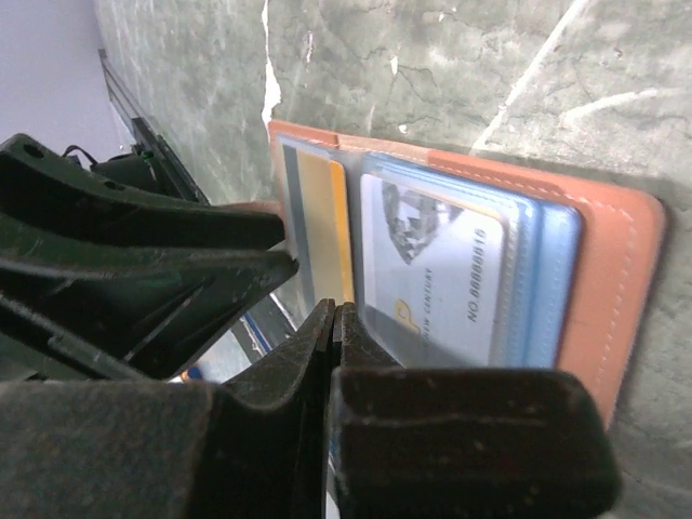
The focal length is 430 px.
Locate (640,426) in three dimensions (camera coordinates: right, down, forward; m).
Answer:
(0.062, 0.037, 0.092)

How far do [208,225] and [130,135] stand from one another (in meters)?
0.446

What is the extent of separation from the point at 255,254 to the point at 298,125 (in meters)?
0.055

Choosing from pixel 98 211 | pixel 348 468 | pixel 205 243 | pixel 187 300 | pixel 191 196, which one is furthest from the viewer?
pixel 191 196

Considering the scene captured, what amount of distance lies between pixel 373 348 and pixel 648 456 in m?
0.065

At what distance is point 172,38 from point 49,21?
1.269 feet

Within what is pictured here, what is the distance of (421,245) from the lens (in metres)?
0.120

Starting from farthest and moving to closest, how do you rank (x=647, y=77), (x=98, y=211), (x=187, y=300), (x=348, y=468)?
(x=98, y=211), (x=187, y=300), (x=647, y=77), (x=348, y=468)

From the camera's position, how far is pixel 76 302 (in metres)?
0.145

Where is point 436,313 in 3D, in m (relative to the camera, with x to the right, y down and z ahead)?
(0.024, 0.016, 0.122)

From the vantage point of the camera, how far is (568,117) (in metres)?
0.085

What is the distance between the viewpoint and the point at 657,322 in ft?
0.269

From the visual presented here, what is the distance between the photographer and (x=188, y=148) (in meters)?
0.346

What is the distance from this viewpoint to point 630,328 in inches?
3.25

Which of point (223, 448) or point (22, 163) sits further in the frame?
point (22, 163)

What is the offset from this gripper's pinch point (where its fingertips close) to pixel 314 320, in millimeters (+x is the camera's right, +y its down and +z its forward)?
(-8, 1, -29)

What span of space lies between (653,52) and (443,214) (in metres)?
0.053

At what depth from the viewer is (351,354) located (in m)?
0.093

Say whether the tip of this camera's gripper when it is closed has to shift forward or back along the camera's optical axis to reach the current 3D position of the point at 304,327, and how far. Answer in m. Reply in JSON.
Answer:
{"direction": "back", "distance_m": 0.035}

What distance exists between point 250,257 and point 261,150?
0.247 ft

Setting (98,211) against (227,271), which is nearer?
(227,271)

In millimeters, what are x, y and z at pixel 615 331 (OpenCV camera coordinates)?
(53, 15, 86)

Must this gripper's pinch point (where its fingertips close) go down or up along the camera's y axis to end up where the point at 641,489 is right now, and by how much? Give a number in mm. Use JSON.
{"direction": "down", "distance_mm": 36}

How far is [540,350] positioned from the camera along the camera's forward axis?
9.8cm

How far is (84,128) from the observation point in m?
0.634

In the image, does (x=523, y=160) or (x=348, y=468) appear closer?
(x=348, y=468)

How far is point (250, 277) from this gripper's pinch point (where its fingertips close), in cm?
4.5
